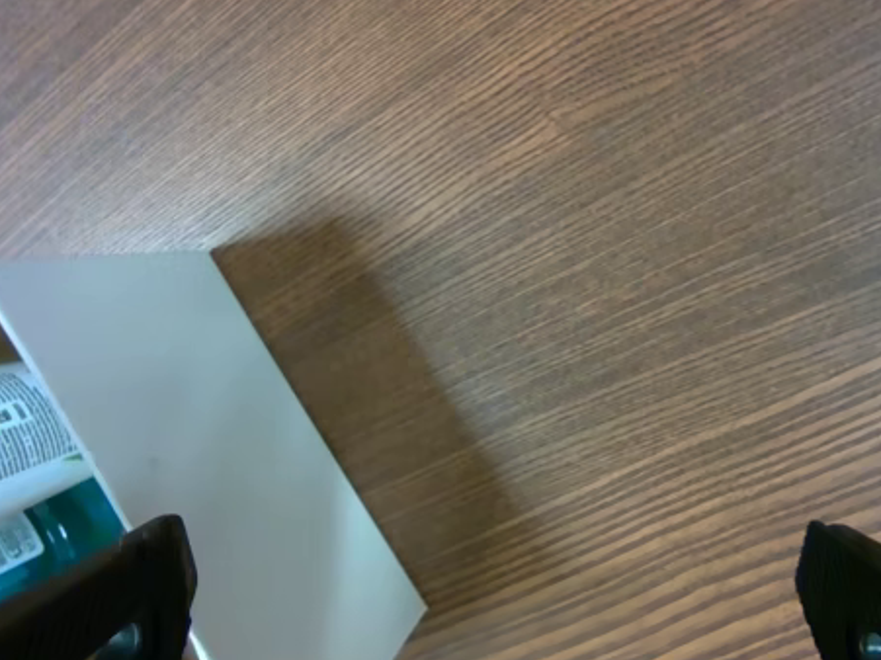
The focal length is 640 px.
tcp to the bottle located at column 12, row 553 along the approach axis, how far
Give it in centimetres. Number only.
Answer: 12.2
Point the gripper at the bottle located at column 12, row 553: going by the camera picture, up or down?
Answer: down
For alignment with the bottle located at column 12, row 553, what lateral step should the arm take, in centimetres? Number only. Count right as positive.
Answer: -20.7
